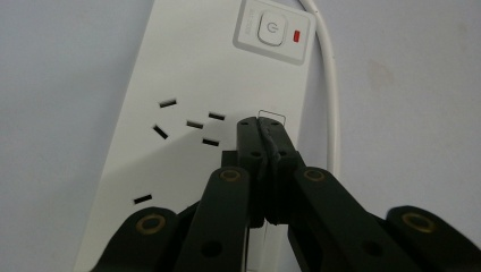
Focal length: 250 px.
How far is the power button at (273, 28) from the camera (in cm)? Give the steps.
Real size ~ 1.3 cm
Endpoints: (260, 26), (283, 31)
Size in pixels = sqrt((283 - 260)**2 + (31 - 26)**2) = 24 px
Depth = focal length * real size / size in pixels = 250 * 1.3 / 24 = 13.5 cm
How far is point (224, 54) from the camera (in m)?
0.124
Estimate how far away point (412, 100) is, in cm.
17.0
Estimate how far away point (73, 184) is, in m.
0.126
